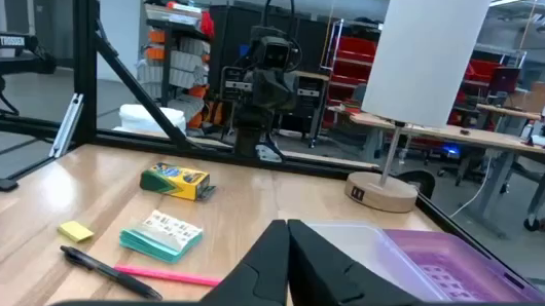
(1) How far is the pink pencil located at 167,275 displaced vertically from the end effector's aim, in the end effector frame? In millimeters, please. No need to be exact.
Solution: Down by 172mm.
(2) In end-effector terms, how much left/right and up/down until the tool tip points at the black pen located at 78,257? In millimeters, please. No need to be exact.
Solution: Left by 197mm, down by 151mm.
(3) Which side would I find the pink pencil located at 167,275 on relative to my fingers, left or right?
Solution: Left.
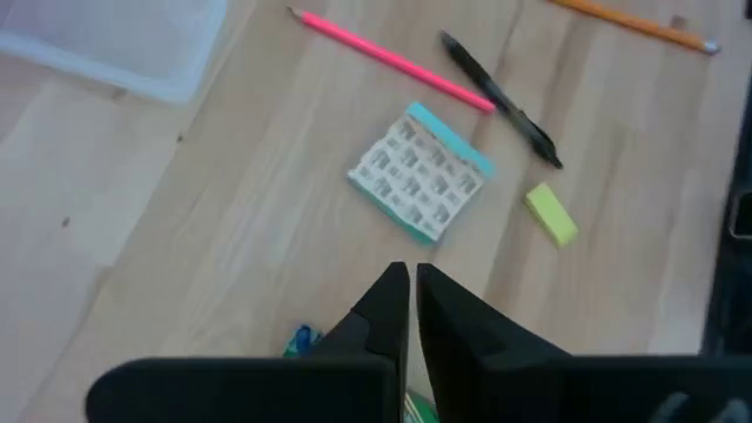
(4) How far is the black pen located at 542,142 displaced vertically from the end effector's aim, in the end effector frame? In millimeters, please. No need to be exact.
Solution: Up by 9mm.
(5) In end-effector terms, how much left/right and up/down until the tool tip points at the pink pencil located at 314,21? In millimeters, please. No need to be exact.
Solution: Left by 58mm, up by 94mm.
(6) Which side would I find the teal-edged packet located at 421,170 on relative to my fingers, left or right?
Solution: Right.
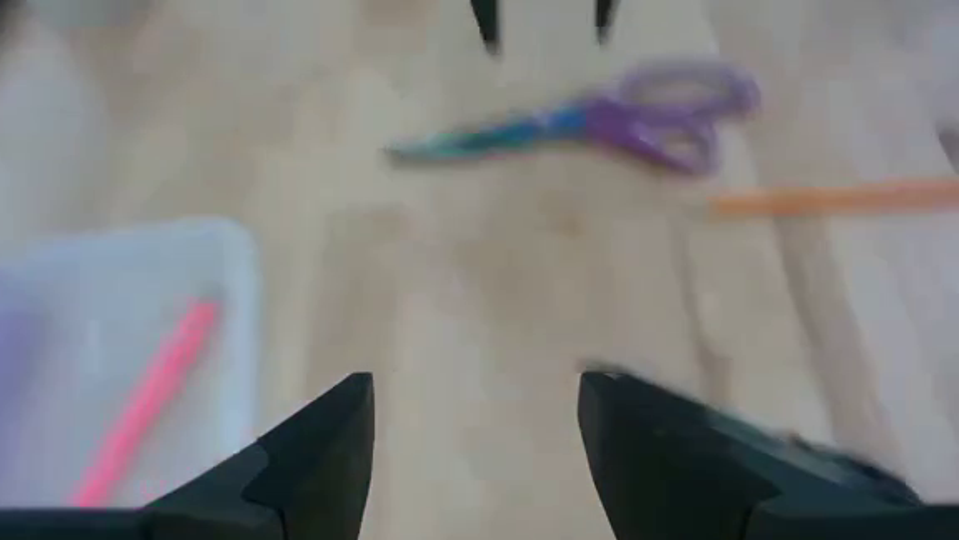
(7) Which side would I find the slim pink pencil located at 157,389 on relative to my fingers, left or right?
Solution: Left.
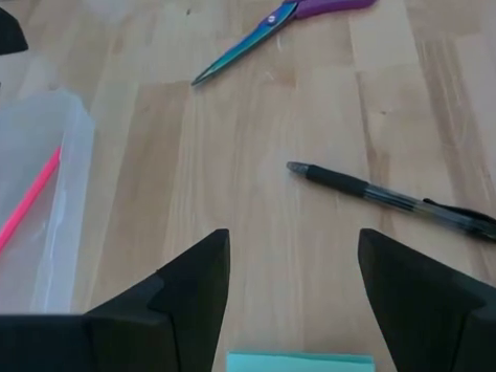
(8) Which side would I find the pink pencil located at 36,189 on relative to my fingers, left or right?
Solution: Left.
